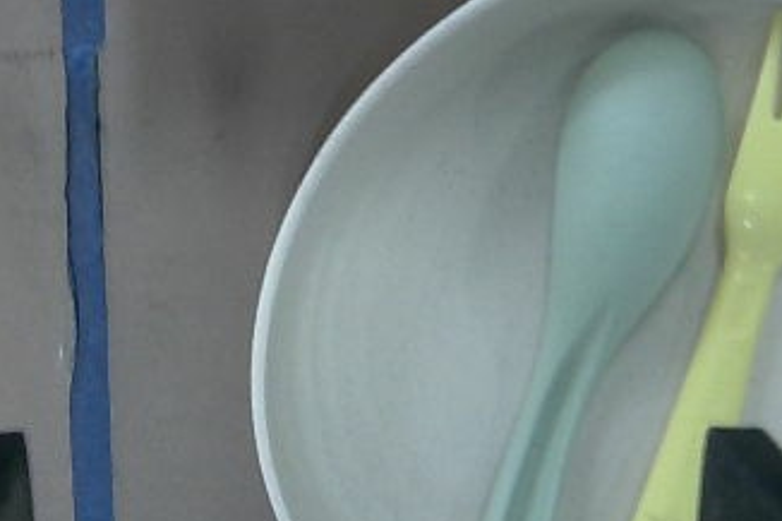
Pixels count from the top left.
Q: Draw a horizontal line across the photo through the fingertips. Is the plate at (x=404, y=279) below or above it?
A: above
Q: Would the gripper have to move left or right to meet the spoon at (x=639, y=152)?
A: right
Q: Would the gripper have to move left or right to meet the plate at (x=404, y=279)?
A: right
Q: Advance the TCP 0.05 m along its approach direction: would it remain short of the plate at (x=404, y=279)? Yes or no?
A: yes
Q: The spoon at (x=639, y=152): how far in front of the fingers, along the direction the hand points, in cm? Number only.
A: 9.1
